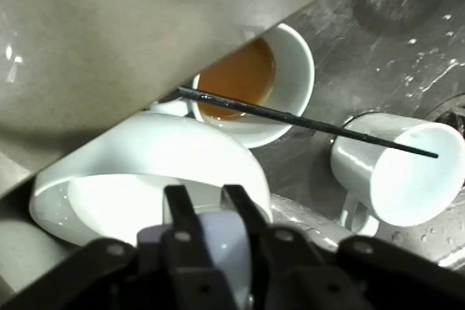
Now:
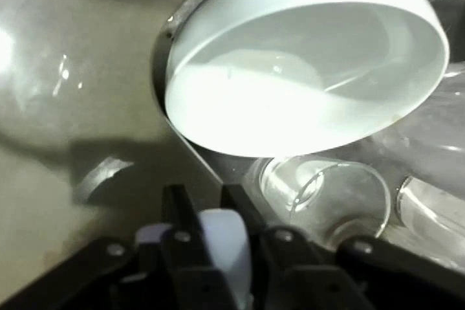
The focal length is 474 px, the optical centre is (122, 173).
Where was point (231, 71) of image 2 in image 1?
[108, 176]
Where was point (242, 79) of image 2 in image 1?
[118, 184]
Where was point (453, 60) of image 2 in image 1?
[310, 187]
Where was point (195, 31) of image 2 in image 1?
[60, 164]
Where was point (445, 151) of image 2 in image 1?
hidden
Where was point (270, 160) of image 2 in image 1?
hidden
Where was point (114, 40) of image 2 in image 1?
out of view
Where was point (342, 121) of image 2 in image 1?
hidden
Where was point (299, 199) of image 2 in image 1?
hidden
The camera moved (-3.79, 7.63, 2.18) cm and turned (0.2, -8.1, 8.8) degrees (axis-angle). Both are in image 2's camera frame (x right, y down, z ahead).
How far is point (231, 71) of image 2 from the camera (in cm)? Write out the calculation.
Match in image 1: (108, 176)
Lens distortion: small
Without the rotation = (108, 176) rotated by (-0.2, 8.1, -8.8) degrees = (176, 175)
Parallax in y = 175 − 71 = 104 px
Pixels from centre = 175 − 173 = 2 px
Depth = (focal length × move down − pixels from centre × move ahead) / parallax = (474 × 7.63 − 2 × 2.18) / 104 = (3616.62 − 4.36) / 104 = 3612.26 / 104 = 34.7 cm
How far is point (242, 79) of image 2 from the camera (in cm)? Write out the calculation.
Match in image 1: (118, 184)
Lens distortion: small
Without the rotation = (118, 184) rotated by (-0.2, 8.1, -8.8) degrees = (187, 181)
Parallax in y = 181 − 79 = 102 px
Pixels from centre = 181 − 173 = 8 px
Depth = (focal length × move down − pixels from centre × move ahead) / parallax = (474 × 7.63 − 8 × 2.18) / 102 = (3616.62 − 17.44) / 102 = 3599.18 / 102 = 35.3 cm
